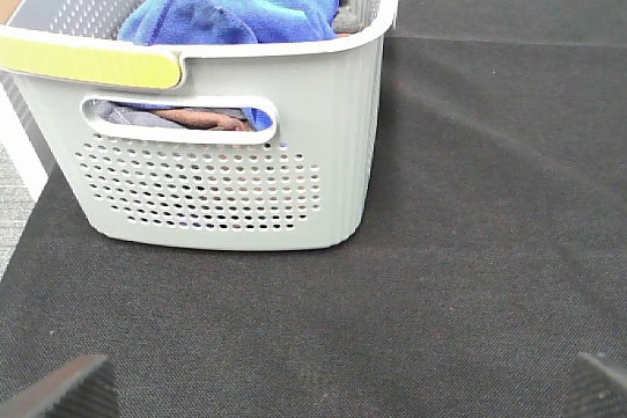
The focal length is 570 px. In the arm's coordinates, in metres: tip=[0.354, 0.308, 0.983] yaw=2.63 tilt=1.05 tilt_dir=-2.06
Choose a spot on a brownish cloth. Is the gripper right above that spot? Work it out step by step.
Brownish cloth: at (201, 118)
Spot straight below the gripper: below the picture
Offset right in the picture ~ -0.121 m
Offset up in the picture ~ 0.339 m
Picture right, in the arm's axes = (cos(yaw), sin(yaw)) = (cos(2.63), sin(2.63)) = (-0.872, 0.490)
Picture up, in the arm's axes = (-sin(yaw), cos(yaw)) = (-0.490, -0.872)
Move = offset right * picture right + offset up * picture up = -0.121 * (-0.872, 0.490) + 0.339 * (-0.490, -0.872) = (-0.061, -0.355) m
Goal = tip + move = (0.354, 0.308) + (-0.061, -0.355) = (0.293, -0.047) m
Distance to move = sqrt((-0.061)**2 + (-0.355)**2) = 0.360 m
Lined up (within 0.02 m)? 0.360 >= 0.02, so no
